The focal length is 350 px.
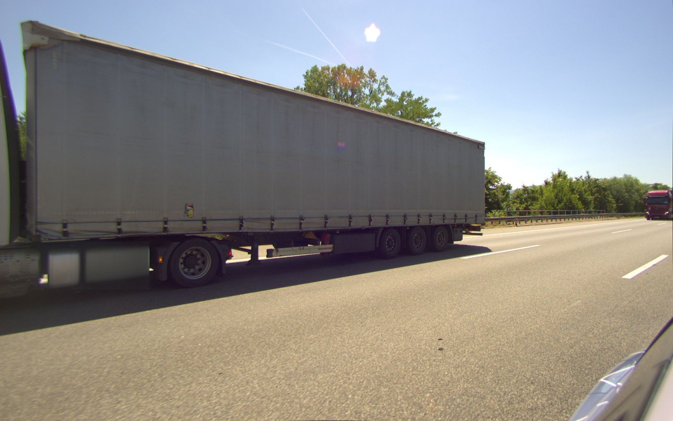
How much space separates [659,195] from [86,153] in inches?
2540

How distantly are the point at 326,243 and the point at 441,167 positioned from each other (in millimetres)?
5396

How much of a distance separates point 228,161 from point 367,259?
470 cm

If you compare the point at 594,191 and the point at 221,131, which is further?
the point at 594,191

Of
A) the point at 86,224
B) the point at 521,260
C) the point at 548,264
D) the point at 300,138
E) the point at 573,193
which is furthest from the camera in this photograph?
the point at 573,193

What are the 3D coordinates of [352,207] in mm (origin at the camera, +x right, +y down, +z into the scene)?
(534, 33, 9076)

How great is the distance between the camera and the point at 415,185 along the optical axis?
35.5 feet

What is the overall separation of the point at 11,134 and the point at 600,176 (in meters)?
79.2

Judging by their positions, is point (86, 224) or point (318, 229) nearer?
point (86, 224)

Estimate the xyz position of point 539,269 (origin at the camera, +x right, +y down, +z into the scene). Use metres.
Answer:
(4.86, 1.43, 8.13)

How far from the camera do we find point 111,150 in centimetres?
563

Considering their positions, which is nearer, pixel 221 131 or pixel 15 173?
pixel 15 173

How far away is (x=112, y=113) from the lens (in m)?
5.62

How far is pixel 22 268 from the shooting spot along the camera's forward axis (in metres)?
4.99

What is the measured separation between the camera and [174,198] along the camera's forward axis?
20.5ft

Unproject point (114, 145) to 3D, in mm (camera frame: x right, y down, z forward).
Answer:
(-3535, -950, 5656)

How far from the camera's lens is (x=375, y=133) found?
965cm

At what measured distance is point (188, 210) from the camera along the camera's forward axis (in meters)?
6.38

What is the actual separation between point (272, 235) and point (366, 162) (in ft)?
10.6

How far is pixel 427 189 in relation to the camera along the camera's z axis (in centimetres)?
1125

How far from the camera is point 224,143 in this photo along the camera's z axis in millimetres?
6872

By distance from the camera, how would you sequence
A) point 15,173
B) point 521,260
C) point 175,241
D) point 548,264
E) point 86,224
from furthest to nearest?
point 521,260, point 548,264, point 175,241, point 86,224, point 15,173

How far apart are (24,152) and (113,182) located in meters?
1.16
